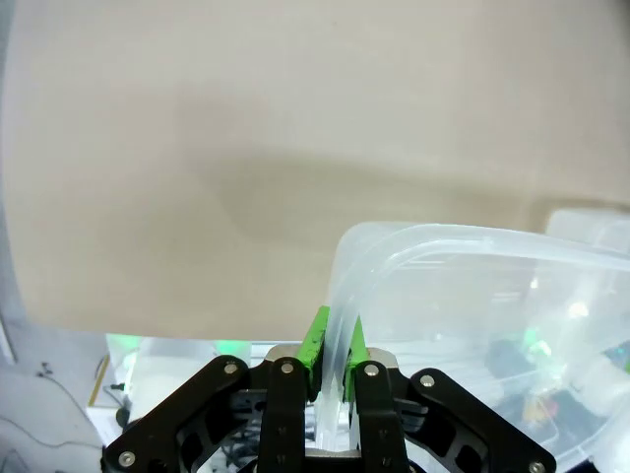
camera depth of the surface at (31, 300):
31.6 cm
range the surface at (306, 83) to the surface at (179, 105):
11.6 cm
depth order the surface at (145, 135) vs the surface at (205, 251) - farther:
The surface at (205, 251)
distance camera to the surface at (103, 270):
32.4 cm
the surface at (306, 83) distance from lens:
30.3 cm
the surface at (14, 132) camera range:
25.2 cm
